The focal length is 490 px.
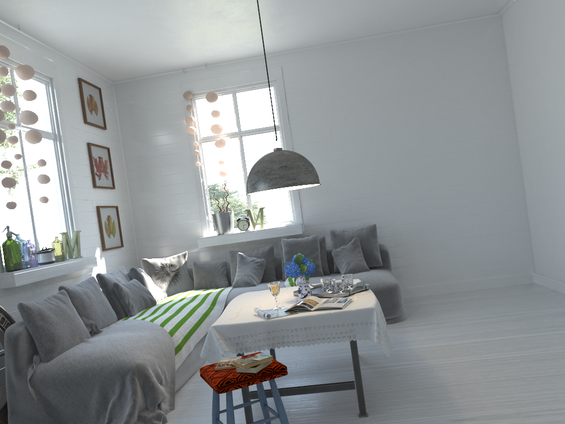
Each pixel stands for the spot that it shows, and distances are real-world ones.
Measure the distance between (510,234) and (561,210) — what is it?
44.5 inches

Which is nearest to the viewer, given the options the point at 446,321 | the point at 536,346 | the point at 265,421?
the point at 265,421

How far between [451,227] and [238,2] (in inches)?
159

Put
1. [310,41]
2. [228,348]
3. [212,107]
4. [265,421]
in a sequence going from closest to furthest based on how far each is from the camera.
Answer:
[265,421] < [228,348] < [310,41] < [212,107]

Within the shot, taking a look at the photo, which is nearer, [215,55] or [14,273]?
[14,273]

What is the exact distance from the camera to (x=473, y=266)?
6.77 m

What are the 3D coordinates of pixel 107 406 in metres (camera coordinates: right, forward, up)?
(-1.28, 3.60, -1.36)

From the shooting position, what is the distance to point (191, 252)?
23.6ft

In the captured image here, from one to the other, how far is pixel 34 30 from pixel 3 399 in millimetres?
3683

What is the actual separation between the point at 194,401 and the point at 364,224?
3.77 metres

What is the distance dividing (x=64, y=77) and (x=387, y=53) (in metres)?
4.23

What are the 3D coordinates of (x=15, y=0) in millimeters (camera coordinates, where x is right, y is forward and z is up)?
(-2453, 4498, 2022)

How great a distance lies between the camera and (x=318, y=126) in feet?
22.8

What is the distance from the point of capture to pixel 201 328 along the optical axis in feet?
16.8

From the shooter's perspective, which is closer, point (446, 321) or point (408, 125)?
point (446, 321)

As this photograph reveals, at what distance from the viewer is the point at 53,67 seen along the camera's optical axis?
5665mm

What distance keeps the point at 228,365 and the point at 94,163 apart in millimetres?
4354

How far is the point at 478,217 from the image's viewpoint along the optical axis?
6748mm

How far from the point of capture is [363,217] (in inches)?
272

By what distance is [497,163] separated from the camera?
6697mm

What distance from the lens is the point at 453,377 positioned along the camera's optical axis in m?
3.68

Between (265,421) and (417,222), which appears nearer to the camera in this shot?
(265,421)

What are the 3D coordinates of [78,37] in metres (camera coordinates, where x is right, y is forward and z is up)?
(-2.30, 5.50, 2.06)
